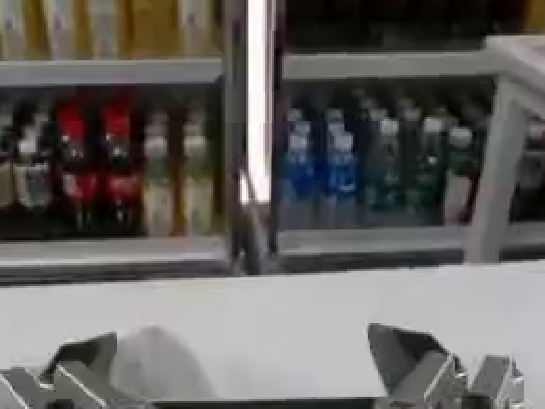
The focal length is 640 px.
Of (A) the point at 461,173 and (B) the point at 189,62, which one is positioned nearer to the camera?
(B) the point at 189,62

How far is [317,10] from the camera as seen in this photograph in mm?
1073

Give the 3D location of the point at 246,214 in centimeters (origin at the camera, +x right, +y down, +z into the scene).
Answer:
(-4.8, 1.7, 112.5)

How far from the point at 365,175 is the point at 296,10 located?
320 mm

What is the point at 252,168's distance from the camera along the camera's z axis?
1.085m

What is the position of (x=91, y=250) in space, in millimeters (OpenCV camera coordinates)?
(-325, 82, 1115)

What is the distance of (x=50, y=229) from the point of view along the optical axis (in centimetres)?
113.3

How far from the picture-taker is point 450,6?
109.7 cm

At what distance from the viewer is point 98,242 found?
3.718 feet

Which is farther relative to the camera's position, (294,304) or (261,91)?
(261,91)

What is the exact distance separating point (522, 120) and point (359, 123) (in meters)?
0.327

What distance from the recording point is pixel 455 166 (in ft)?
3.914

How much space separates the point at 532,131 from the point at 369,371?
3.407 ft

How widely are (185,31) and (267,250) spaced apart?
395mm

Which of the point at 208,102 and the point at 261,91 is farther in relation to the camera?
the point at 208,102

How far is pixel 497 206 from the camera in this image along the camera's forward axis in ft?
3.363

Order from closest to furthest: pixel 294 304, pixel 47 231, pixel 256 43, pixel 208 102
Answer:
pixel 294 304, pixel 256 43, pixel 47 231, pixel 208 102

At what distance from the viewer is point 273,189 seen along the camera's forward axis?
1.075 m

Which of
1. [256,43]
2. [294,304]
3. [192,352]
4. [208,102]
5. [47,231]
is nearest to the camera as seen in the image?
[192,352]

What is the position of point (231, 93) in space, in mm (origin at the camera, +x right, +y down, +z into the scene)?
(-66, -173, 991)

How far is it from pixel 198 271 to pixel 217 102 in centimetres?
33.5

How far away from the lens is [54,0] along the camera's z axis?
99.0 centimetres

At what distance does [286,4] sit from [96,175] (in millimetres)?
437
